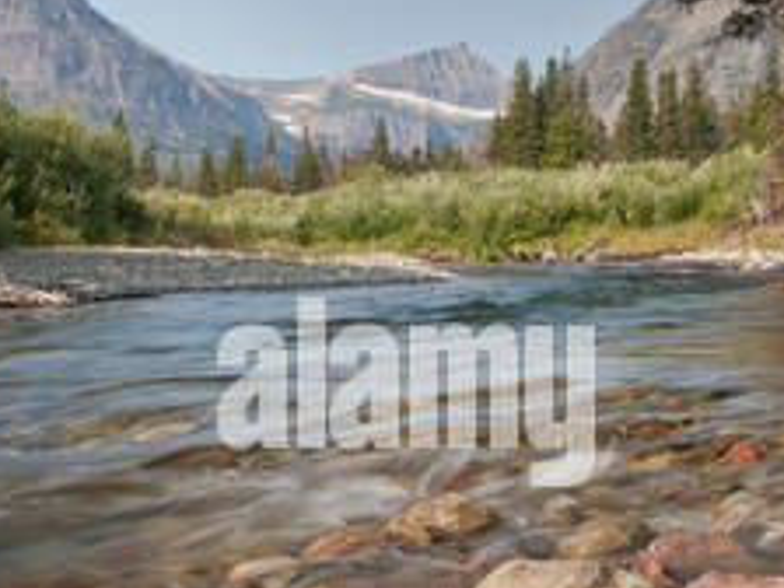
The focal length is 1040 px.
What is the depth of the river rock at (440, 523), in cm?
319.5
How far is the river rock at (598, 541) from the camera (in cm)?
297.3
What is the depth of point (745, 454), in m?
3.77
